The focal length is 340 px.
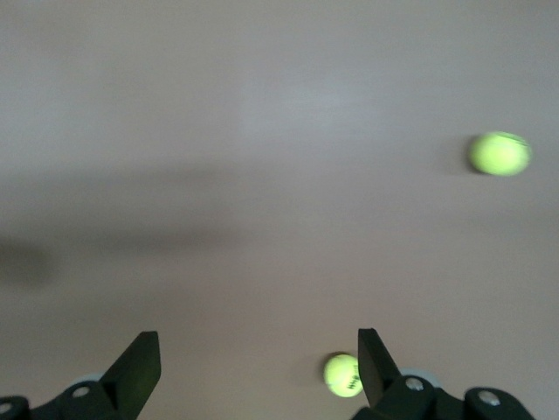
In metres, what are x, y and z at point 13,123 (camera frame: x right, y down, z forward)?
(-0.410, -0.134, 0.511)

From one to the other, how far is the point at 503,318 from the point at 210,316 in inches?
21.54

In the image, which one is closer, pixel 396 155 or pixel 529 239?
pixel 396 155

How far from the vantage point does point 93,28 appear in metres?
0.49

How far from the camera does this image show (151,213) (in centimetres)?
55.4

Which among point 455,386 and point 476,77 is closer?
point 476,77

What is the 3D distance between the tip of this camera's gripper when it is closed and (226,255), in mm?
421

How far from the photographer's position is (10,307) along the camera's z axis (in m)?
0.58

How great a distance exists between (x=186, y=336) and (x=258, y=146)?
0.36 meters

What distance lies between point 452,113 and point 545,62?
0.538ft

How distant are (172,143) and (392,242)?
404mm

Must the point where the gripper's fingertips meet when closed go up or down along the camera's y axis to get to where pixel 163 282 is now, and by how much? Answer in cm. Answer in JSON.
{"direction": "down", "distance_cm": 6.2}

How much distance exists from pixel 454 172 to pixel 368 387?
0.52m

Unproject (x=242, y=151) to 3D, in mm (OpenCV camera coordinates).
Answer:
(-63, -95, 540)

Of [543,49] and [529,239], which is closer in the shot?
[543,49]

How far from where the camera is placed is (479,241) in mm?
597

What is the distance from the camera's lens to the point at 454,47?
0.52 metres

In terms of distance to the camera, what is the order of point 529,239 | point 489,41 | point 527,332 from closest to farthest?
1. point 489,41
2. point 529,239
3. point 527,332

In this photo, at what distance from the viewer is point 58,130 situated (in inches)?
20.36

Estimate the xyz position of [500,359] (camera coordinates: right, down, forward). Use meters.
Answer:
(0.427, 0.289, 0.654)

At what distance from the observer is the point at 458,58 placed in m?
0.53

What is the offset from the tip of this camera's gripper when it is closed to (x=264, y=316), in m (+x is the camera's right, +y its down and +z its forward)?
(-0.021, 0.128, 0.442)

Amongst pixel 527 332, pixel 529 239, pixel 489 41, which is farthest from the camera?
pixel 527 332

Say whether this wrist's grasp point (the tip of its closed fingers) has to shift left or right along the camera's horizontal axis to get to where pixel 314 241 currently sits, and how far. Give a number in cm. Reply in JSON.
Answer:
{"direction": "right", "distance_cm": 6.8}

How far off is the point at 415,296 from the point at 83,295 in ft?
1.93

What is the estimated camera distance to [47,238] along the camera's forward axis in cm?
55.3

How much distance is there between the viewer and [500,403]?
0.09 meters
